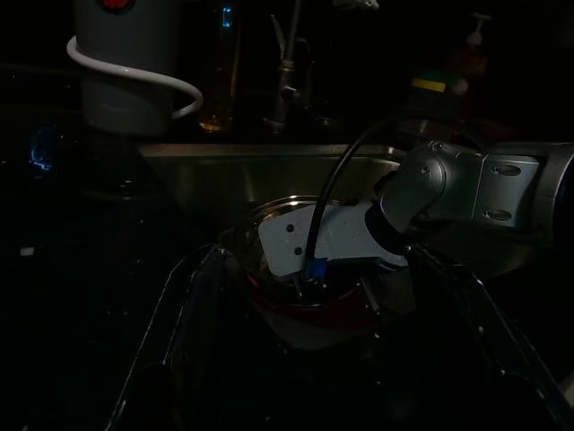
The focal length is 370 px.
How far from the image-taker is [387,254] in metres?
0.275

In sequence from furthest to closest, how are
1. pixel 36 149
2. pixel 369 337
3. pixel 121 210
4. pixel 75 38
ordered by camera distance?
pixel 75 38 → pixel 36 149 → pixel 121 210 → pixel 369 337

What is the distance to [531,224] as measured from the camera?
19.7 centimetres

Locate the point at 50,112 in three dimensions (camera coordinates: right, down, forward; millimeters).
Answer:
(-308, -128, 463)

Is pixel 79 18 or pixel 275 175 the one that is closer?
pixel 79 18

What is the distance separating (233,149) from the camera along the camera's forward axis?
21.54 inches

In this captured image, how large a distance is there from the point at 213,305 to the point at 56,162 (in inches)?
12.47

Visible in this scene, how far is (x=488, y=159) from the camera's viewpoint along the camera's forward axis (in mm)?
211

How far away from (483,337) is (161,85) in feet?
1.514

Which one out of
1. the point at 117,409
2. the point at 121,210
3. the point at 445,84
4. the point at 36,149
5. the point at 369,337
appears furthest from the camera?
the point at 445,84

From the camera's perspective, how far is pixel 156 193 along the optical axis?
0.318 meters

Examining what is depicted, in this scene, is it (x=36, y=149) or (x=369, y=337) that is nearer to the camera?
(x=369, y=337)

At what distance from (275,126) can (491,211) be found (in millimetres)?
452

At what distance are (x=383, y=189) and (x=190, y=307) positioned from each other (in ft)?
0.720

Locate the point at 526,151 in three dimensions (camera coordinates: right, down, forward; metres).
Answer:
(0.131, -0.034, 0.201)

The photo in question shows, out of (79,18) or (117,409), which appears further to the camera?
(79,18)

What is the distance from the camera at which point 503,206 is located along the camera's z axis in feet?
0.673

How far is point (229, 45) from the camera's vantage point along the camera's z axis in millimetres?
496

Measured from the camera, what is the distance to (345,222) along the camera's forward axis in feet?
0.907

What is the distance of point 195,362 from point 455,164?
0.205 m

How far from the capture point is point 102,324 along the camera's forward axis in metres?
0.170

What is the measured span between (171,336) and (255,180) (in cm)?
50.7

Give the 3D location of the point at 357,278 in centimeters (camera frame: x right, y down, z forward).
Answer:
(5.9, 5.8, 31.6)
